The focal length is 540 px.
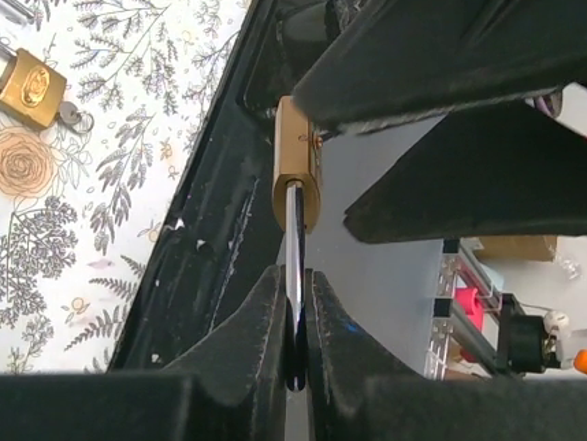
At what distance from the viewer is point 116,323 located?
1.166 ft

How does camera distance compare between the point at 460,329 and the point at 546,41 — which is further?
the point at 460,329

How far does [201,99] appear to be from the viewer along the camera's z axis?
1.409 ft

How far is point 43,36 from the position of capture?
32.3 centimetres

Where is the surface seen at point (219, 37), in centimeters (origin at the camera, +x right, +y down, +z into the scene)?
(-6.2, -15.4, 45.0)

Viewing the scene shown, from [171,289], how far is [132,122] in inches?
4.87

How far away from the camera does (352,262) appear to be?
0.616 m

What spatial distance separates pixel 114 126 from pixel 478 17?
30.2 centimetres

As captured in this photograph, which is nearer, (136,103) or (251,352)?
(251,352)

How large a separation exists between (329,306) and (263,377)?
0.124 feet

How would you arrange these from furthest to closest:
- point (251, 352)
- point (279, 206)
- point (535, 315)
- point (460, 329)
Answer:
point (535, 315), point (460, 329), point (279, 206), point (251, 352)

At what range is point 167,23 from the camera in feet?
1.327

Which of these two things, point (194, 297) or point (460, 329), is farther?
point (460, 329)

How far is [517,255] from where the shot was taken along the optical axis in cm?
220.8

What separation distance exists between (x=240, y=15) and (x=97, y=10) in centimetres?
15.1

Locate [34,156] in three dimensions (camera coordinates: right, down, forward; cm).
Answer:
(-15.2, -3.7, 31.5)

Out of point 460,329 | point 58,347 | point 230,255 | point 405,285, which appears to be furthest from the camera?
point 460,329

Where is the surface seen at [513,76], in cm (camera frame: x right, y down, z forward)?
(4.1, -2.7, 10.0)

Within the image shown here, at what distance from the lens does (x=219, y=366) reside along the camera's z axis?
0.080m

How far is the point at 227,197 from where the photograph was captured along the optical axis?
45.1cm

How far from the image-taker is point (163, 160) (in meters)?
0.395

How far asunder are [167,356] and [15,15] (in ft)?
0.797

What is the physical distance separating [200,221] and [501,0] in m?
0.343
